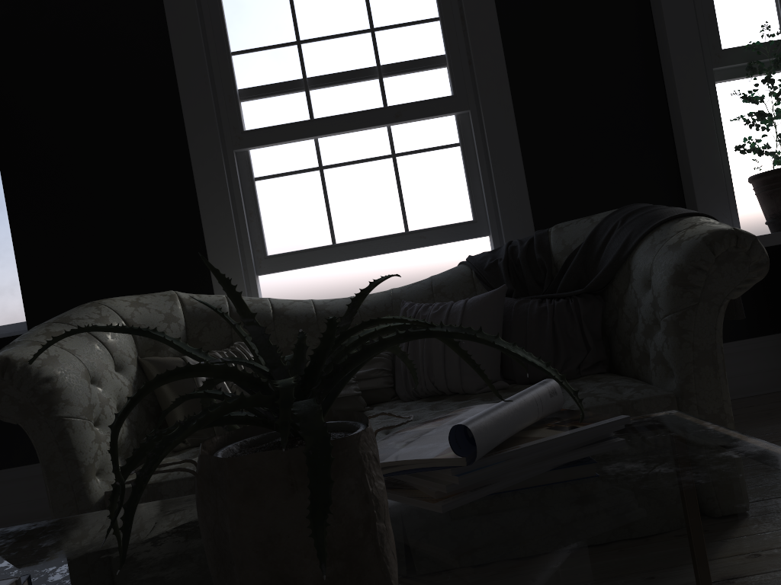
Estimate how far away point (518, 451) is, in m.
1.081
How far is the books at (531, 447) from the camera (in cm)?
108.5
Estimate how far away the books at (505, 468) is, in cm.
109.3
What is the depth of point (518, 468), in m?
1.089
